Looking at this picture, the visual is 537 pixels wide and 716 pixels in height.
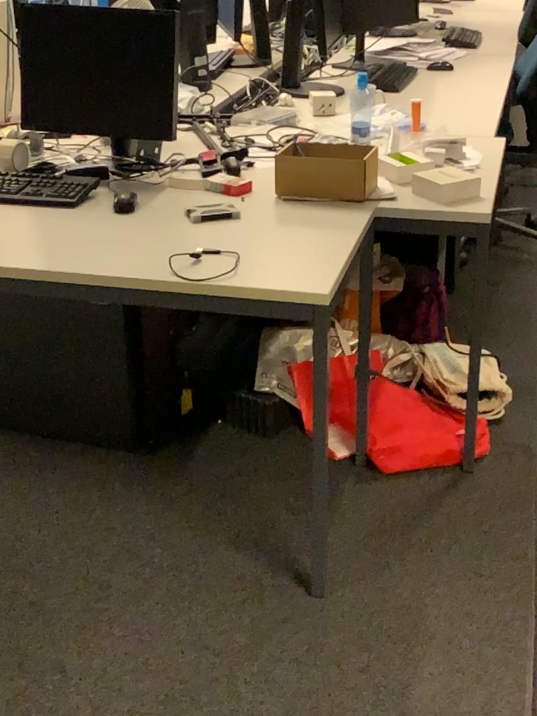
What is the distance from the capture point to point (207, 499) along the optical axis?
2751 millimetres

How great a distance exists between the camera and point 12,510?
272cm

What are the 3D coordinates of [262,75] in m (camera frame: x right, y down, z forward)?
(-0.02, -1.08, 4.00)

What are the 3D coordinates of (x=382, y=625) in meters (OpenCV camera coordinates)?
(0.24, 0.56, 2.30)

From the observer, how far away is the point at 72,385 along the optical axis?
2952 mm

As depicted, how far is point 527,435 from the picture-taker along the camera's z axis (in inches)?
120

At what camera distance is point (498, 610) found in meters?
2.34

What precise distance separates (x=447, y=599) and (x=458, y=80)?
242cm

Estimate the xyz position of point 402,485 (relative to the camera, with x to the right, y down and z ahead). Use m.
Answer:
(0.35, 0.33, 2.80)

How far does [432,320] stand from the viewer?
117 inches

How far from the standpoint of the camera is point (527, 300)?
3925 millimetres

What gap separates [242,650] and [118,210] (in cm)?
106

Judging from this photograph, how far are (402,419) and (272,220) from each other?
30.4 inches

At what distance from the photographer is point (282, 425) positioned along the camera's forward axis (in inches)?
121

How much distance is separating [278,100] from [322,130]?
480 millimetres

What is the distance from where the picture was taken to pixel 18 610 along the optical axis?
2359mm
